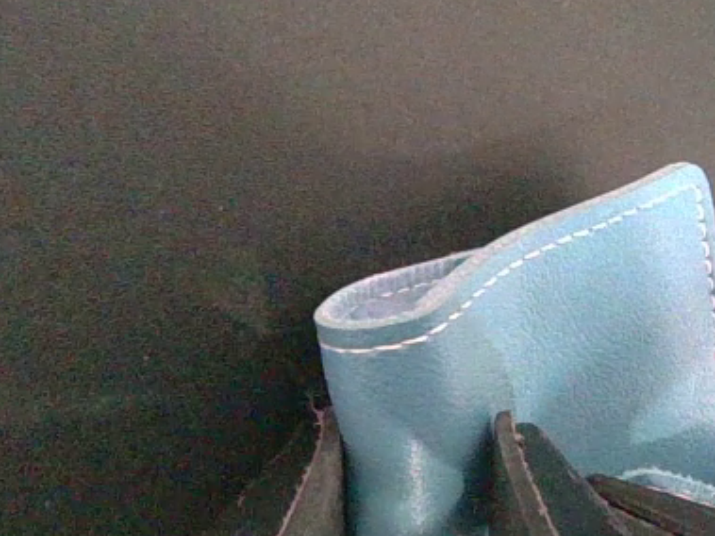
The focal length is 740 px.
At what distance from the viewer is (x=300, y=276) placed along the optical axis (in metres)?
0.095

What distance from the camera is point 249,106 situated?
0.290 ft

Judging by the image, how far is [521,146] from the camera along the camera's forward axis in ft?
0.359

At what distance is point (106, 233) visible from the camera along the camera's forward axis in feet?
0.273

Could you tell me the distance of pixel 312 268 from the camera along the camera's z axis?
3.78 inches

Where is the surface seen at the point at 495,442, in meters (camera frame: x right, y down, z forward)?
(0.017, 0.021, 0.090)

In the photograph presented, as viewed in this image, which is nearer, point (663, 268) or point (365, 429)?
point (365, 429)

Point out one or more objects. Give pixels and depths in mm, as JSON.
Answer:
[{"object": "card holder", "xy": [563, 314], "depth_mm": 98}]

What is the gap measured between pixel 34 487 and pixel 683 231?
9.2 centimetres

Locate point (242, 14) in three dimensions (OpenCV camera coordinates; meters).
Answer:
(-0.014, -0.030, 0.086)

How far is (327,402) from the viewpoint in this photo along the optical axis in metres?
0.100

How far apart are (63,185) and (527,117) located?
0.065 m

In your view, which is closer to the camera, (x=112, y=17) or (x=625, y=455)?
(x=112, y=17)

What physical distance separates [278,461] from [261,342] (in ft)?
0.059

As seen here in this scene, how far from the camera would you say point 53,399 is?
84 millimetres

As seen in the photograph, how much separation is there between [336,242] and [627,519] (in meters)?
0.048

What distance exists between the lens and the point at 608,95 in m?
0.117
